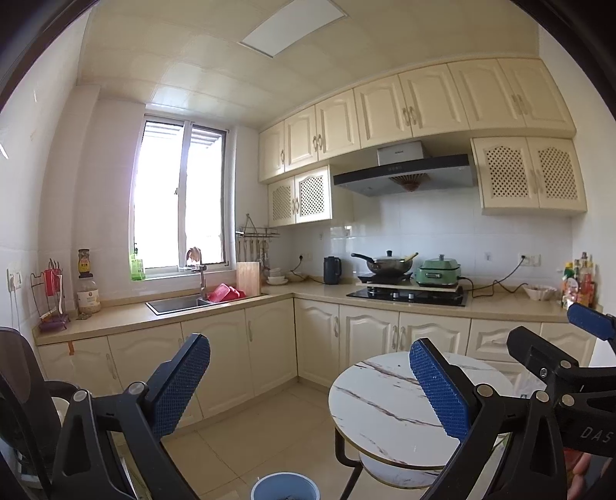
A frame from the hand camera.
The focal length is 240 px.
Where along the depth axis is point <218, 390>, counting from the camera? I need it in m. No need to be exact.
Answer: around 1.48 meters
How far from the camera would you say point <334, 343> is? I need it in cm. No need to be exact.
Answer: around 182 centimeters
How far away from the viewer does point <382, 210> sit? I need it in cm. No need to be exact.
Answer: around 210 centimeters
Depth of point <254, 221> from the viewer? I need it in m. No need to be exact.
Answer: around 2.50 meters
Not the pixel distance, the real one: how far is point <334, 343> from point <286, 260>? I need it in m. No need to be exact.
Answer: around 1.24 meters
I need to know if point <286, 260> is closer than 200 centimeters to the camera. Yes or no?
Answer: no
